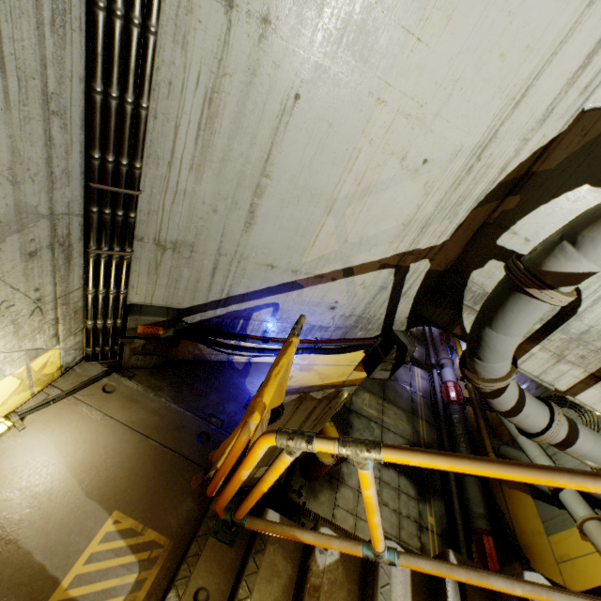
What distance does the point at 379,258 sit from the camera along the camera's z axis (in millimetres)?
3572

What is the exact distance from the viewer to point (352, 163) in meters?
2.68

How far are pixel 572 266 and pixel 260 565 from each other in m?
3.48

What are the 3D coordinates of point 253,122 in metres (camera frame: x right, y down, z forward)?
(-0.35, -1.32, 2.23)

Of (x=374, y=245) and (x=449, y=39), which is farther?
(x=374, y=245)

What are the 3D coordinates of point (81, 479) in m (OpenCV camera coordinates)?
(-1.80, 1.47, 2.47)

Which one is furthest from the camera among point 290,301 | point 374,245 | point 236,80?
point 290,301

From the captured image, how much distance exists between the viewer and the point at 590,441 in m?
4.20

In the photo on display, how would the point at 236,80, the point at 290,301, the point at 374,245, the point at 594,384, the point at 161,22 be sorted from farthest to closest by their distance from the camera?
the point at 594,384, the point at 290,301, the point at 374,245, the point at 236,80, the point at 161,22

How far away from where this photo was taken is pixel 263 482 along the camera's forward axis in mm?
1871

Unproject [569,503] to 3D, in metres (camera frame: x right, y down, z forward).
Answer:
(6.98, 5.27, 7.79)

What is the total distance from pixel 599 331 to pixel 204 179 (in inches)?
203

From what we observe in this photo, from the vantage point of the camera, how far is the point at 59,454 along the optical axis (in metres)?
2.53

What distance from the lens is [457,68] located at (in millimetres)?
2396

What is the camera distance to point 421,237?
353 centimetres

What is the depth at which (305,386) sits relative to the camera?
5.10 m

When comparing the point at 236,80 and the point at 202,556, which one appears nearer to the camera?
the point at 236,80

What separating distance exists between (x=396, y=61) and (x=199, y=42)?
4.62 ft

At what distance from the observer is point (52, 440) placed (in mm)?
2582

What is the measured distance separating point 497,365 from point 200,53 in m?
4.14

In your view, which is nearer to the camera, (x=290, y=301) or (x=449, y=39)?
(x=449, y=39)

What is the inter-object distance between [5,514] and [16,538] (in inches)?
7.8

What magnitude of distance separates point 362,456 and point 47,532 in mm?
2420
